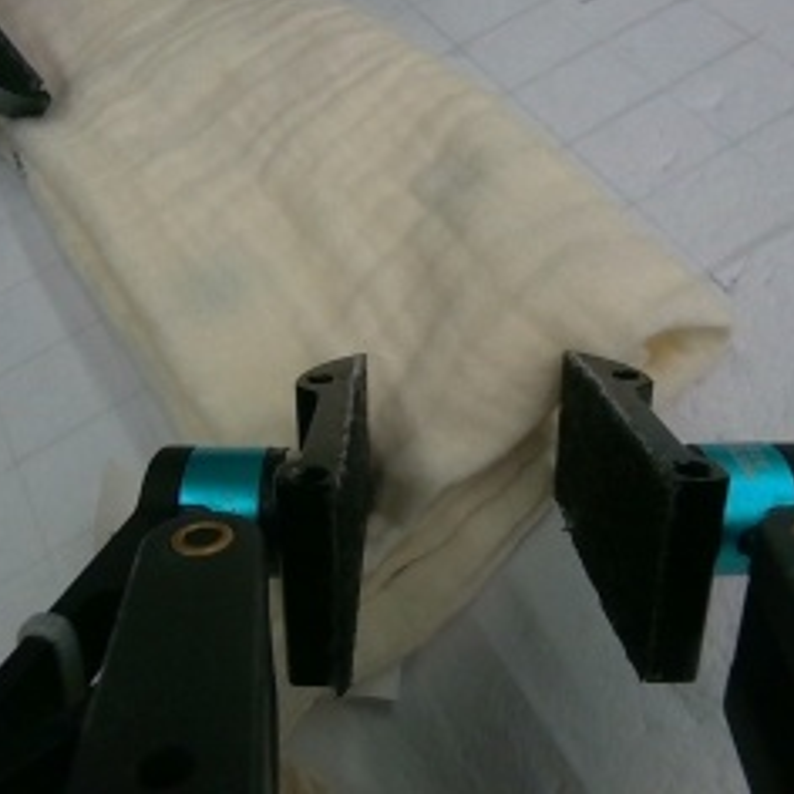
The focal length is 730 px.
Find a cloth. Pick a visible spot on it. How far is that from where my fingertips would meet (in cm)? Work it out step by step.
Where the fingertips would meet: at (447, 432), depth ≈ 11.2 cm
Cloth: at (307, 206), depth ≈ 13.2 cm
Ahead = object depth - fingertip depth = 13.2 - 11.2 = 2.0 cm
Right of the fingertips ≈ -2.4 cm
Down from the fingertips ≈ -3.9 cm
Distance = √(ahead² + right² + down²) = √(2.0² + (-2.4)² + (-3.9)²) = 5.0 cm
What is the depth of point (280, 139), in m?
0.144
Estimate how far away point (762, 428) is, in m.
0.112
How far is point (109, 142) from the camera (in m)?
0.152
